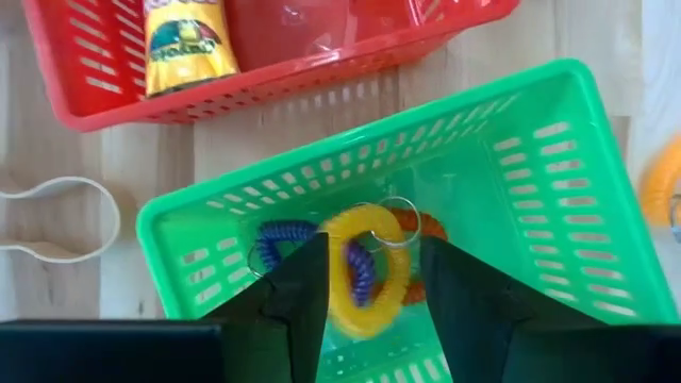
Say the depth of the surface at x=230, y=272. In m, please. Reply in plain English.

Relative to the camera, the surface at x=230, y=272 sits at a depth of 0.141 m.

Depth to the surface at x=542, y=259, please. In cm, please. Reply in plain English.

In this image, the depth of the surface at x=542, y=259 is roughly 15.3 cm.

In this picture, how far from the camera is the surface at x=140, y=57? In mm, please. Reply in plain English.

Measured from the camera, the surface at x=140, y=57 is 148 mm away.

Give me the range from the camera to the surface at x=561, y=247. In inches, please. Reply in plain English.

The surface at x=561, y=247 is at a depth of 5.5 in.

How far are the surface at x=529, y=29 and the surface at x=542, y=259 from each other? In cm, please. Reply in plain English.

The 3D distance between the surface at x=529, y=29 and the surface at x=542, y=259 comes to 11.2 cm.

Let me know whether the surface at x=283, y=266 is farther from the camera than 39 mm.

yes

